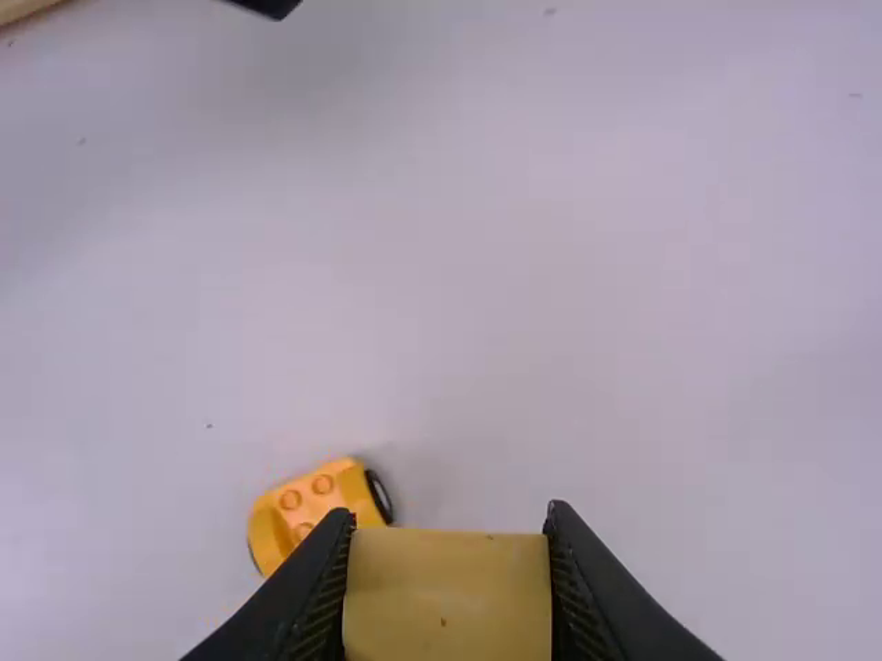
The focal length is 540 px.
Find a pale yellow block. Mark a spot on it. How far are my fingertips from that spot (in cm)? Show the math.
Where the fingertips would meet: at (446, 535), depth ≈ 9.5 cm
Pale yellow block: at (433, 595), depth ≈ 8.2 cm
Forward = object depth − fingertip depth = 8.2 − 9.5 = -1.3 cm
Right of the fingertips ≈ -0.2 cm
Down from the fingertips ≈ 0.5 cm
Distance = √(forward² + right² + down²) = √((-1.3)² + (-0.2)² + 0.5²) = 1.4 cm
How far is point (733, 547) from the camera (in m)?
0.256
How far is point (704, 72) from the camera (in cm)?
29.6
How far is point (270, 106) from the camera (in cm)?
29.1
